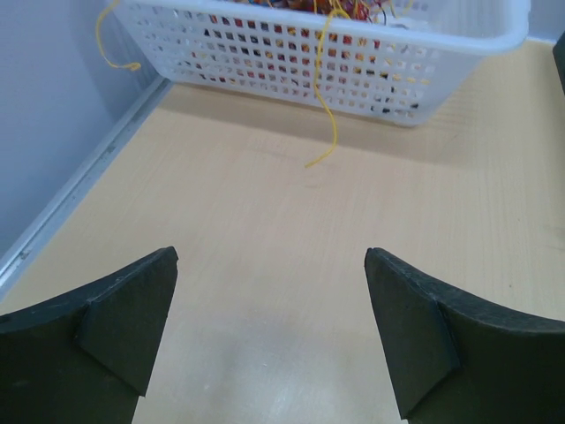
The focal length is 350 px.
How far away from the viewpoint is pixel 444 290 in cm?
9.4

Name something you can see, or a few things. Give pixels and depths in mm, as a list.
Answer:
- basket (380, 79): 274 mm

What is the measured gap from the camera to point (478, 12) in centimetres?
29.4

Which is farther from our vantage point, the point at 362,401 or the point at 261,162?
the point at 261,162

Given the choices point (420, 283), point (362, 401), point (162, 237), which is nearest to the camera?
point (420, 283)

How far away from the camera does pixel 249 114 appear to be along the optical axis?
0.331 m

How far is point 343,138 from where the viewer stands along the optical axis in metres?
0.313

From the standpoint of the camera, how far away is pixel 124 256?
249 millimetres

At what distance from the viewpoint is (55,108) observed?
291 millimetres

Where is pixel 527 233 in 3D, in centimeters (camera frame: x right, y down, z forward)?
(18.2, 1.2, 25.7)

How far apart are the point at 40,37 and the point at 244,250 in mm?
229

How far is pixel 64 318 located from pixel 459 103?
36.7cm

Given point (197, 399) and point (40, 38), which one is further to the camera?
point (40, 38)

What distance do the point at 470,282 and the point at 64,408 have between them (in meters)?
0.239

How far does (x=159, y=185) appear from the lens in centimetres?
28.5

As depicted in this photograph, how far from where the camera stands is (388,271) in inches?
4.70

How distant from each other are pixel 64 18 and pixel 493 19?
337mm

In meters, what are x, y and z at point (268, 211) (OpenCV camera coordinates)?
(-0.013, -0.004, 0.270)
